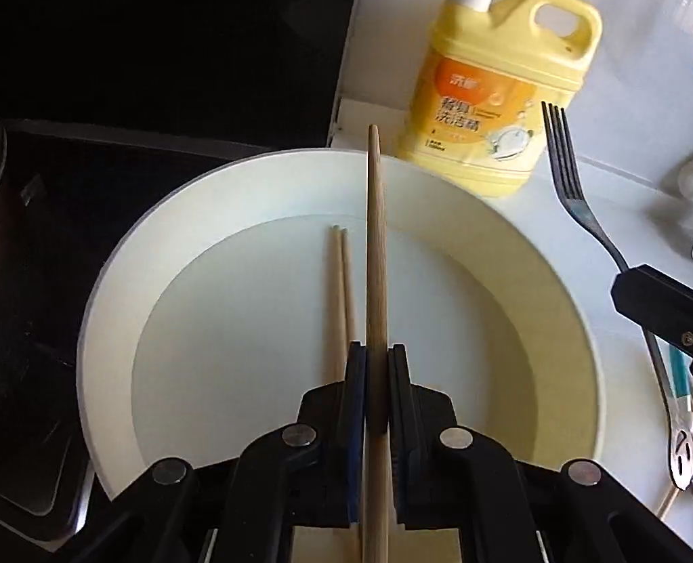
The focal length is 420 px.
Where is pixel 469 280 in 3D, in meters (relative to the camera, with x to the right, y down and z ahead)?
(0.094, 0.000, 0.308)

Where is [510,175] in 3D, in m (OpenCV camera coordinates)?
(0.159, -0.102, 0.373)

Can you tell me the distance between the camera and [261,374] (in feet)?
0.79

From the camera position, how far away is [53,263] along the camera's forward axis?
0.22 m

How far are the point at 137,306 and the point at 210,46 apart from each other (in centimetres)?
21.9

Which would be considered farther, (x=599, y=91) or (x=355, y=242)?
(x=599, y=91)

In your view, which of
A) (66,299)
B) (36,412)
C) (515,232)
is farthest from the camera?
(515,232)

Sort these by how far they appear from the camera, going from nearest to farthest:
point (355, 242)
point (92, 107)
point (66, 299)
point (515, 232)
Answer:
point (66, 299) → point (515, 232) → point (355, 242) → point (92, 107)

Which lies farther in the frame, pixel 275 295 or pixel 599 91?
pixel 599 91

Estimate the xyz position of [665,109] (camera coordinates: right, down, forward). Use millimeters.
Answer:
(373, -197, 350)

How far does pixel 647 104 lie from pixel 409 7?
0.30 metres

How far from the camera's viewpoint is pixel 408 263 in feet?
1.01

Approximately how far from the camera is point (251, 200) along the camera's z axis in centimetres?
28.4

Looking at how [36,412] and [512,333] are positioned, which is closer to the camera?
[36,412]

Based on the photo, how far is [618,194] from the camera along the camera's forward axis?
17.55 inches

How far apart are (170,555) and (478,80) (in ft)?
1.11

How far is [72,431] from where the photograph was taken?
186 mm

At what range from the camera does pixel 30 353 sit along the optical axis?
0.17 m

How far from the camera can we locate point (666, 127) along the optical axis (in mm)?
368

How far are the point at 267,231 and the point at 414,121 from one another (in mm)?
161

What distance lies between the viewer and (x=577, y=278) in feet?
1.18

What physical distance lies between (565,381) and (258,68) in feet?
1.09

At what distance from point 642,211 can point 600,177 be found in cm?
9.8
